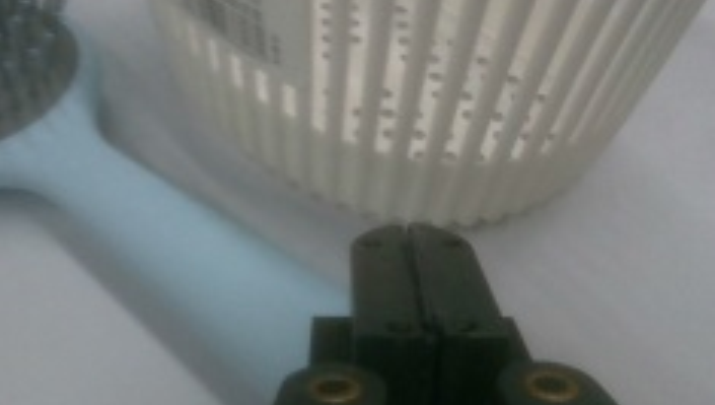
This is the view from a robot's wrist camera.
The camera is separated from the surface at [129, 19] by 22.7 centimetres.
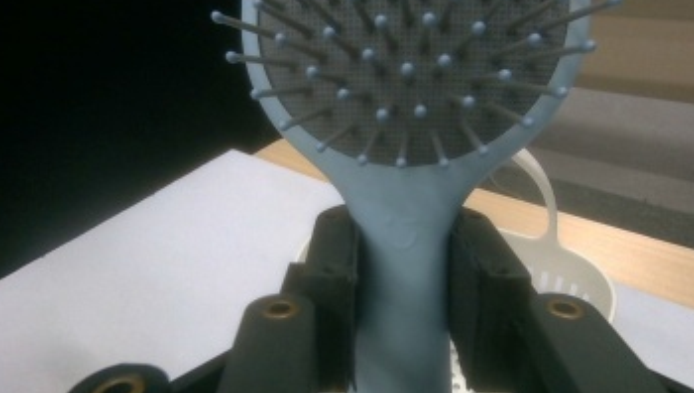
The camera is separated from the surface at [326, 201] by 47.0 centimetres.
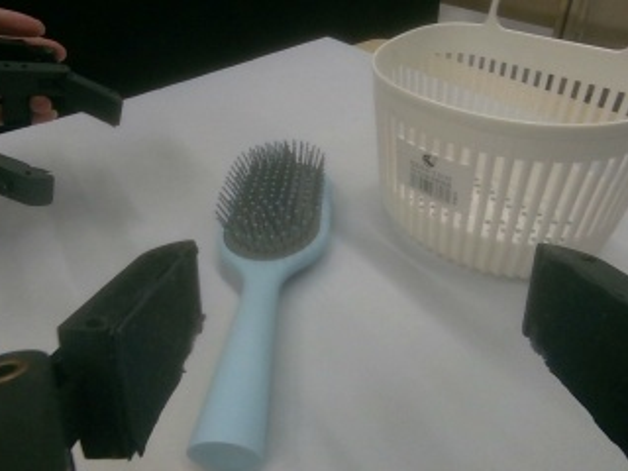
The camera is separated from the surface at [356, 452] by 18.2 centimetres.
